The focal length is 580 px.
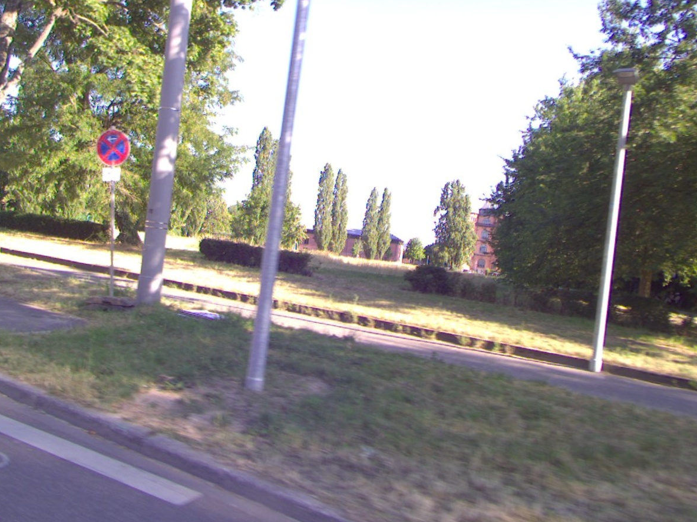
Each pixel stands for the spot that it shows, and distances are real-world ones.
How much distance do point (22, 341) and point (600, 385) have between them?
25.8ft

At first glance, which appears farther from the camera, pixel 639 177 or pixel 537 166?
pixel 537 166

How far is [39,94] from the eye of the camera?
77.0ft

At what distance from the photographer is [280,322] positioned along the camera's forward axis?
11.0 m

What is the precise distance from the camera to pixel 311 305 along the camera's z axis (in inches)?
498

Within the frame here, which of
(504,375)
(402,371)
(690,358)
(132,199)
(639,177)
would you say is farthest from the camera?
(132,199)

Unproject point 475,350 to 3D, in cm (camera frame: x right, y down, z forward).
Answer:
(223, 153, 1041)

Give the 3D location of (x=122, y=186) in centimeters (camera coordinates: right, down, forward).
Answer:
(-933, -295, 2348)

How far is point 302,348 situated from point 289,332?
1.49 metres

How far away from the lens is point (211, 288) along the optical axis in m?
14.2

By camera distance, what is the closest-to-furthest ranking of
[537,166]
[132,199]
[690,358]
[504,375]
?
[504,375] < [690,358] < [132,199] < [537,166]

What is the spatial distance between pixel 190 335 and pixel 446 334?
5034 millimetres

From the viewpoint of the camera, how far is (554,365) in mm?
9851

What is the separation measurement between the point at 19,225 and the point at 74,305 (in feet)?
79.2

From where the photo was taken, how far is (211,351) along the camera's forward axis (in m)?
6.87

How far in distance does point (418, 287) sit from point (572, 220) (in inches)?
221

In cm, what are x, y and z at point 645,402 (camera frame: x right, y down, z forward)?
(392, 180, 793)

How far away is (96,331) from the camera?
7651 mm

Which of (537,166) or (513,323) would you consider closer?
(513,323)

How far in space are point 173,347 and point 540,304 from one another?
1257 cm

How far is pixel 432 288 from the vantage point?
18.6 metres

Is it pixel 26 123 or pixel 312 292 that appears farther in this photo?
pixel 26 123

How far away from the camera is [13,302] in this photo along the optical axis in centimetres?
998
